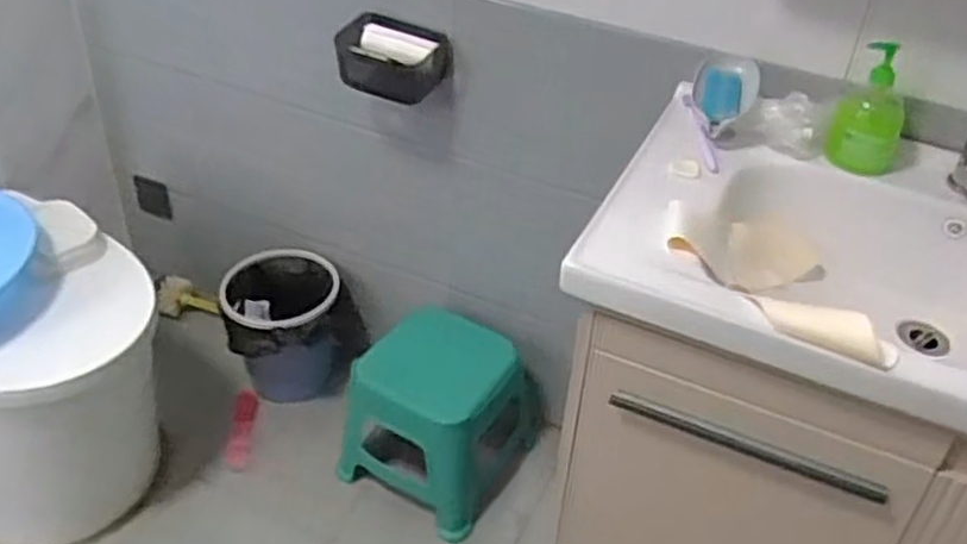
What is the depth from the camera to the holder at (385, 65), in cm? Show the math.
Opposite edges: (333, 40), (449, 75)
Real size across the view ≈ 18.5 cm
Size in the image = √((449 - 333)² + (75 - 40)²) = 121 px
Focal length ≈ 830 px
Depth = focal length × real size / size in the image = 830 × 18.5 / 121 = 126.9 cm
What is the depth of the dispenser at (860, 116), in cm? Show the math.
Opposite edges: (884, 40), (858, 175)
Real size across the view ≈ 16.7 cm
Size in the image = √((884 - 858)² + (175 - 40)²) = 137 px
Depth = focal length × real size / size in the image = 830 × 16.7 / 137 = 101.2 cm
